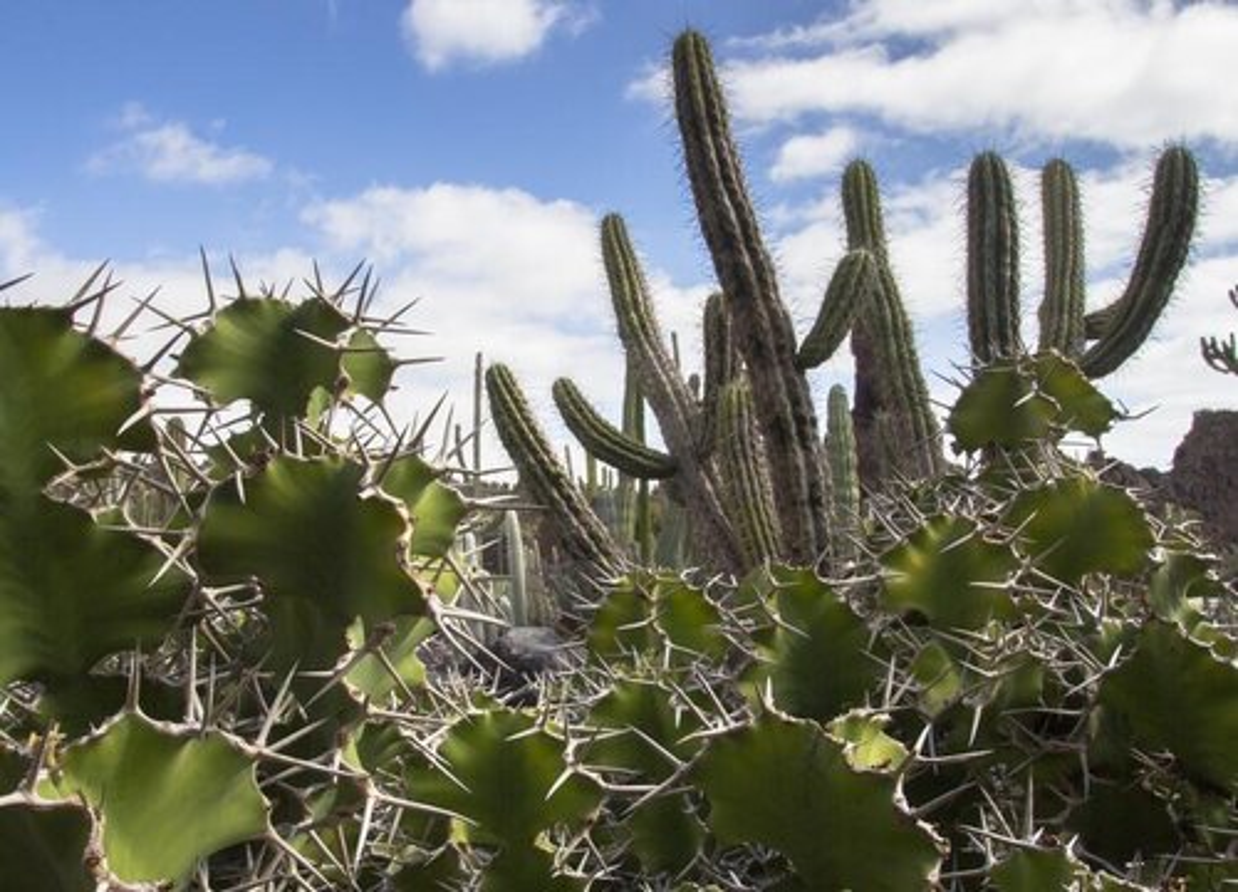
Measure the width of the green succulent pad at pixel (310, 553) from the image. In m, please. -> 0.12
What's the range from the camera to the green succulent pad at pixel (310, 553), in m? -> 1.32
